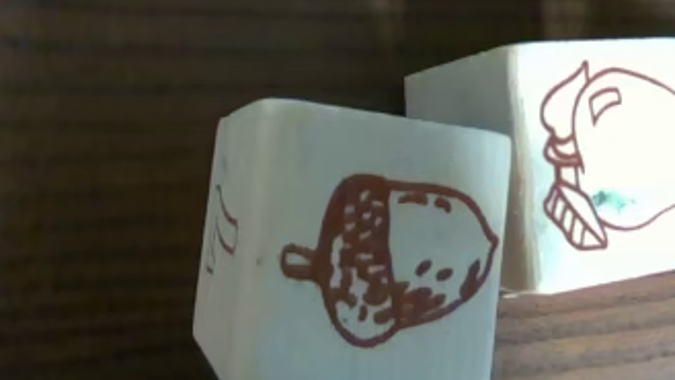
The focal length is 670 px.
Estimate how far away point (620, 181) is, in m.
0.084
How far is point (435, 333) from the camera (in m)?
0.075
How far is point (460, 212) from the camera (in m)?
0.075
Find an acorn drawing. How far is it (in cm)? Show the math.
Pixel: (396, 278)
Edge pixels: (329, 311), (458, 191)
Span in the image = √((458 - 329)² + (311 - 191)²) = 176 px
Real span ≈ 2.0 cm
Distance from the camera = focal length · real span / span in the image = 670 · 2.0 / 176 = 7.6 cm
